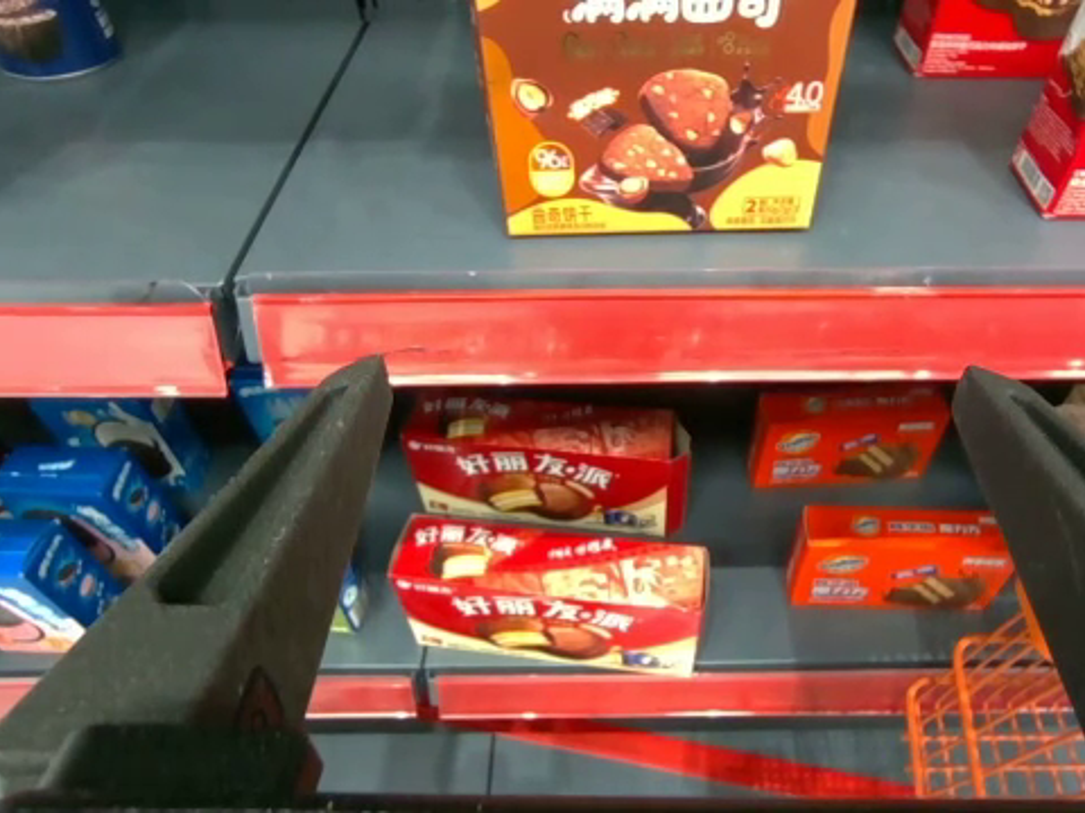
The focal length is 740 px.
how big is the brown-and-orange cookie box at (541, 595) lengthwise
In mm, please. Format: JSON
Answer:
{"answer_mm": 219}
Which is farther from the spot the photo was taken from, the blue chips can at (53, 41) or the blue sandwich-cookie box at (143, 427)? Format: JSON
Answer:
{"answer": "blue sandwich-cookie box"}
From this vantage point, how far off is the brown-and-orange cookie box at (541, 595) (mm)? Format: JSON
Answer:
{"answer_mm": 507}
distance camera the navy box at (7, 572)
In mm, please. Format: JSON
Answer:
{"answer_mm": 500}
